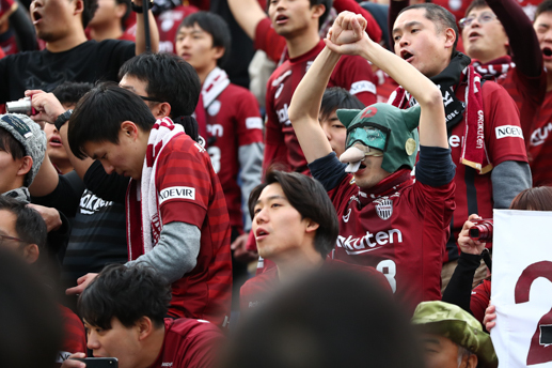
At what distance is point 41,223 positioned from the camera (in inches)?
317

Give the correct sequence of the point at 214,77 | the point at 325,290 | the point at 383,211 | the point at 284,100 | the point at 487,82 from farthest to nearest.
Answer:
the point at 214,77
the point at 284,100
the point at 487,82
the point at 383,211
the point at 325,290

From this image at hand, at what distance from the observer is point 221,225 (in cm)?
809

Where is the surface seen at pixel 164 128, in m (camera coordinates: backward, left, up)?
(-7.94, 0.52, 0.26)

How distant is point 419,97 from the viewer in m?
7.51

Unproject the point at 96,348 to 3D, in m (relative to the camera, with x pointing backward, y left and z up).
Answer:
(-6.75, 0.72, -0.66)

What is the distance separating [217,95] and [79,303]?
6.47 m

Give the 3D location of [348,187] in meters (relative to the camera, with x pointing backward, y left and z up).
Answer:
(-8.54, -0.37, -0.02)

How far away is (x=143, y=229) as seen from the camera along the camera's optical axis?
7.90 meters

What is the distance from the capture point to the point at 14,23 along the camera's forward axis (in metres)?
15.8

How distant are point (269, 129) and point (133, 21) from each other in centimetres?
522

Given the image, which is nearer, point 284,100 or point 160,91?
point 160,91

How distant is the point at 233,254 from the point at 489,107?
12.8 feet

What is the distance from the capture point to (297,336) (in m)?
2.55

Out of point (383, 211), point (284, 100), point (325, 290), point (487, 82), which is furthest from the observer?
point (284, 100)

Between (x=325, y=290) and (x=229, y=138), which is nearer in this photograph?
(x=325, y=290)

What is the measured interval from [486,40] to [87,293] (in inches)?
219

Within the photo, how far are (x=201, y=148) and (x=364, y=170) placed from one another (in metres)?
0.82

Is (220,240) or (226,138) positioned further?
(226,138)

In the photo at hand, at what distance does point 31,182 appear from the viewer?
9.18 meters

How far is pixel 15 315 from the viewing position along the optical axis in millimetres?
2813

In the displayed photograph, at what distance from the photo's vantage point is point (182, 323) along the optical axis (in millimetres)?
7075

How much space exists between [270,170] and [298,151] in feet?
11.2
